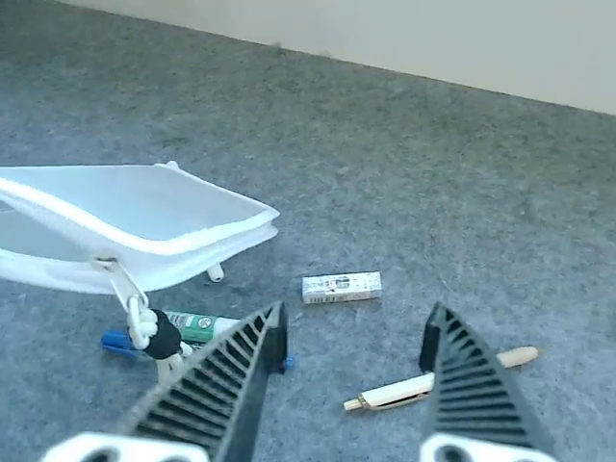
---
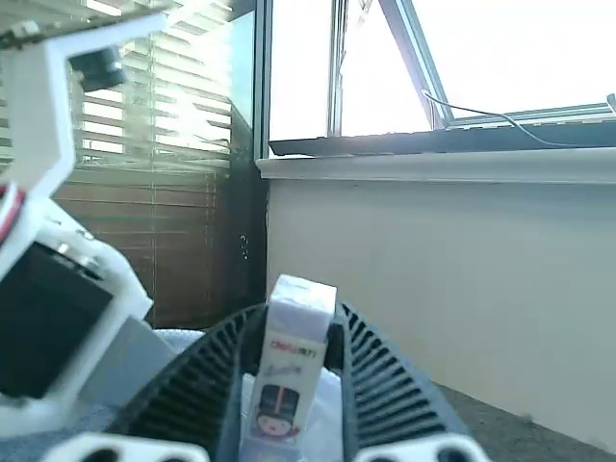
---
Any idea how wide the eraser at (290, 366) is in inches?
About 0.7 inches
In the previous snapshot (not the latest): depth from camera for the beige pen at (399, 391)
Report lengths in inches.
About 11.4 inches
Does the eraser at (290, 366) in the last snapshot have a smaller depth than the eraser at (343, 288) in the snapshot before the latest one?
Yep
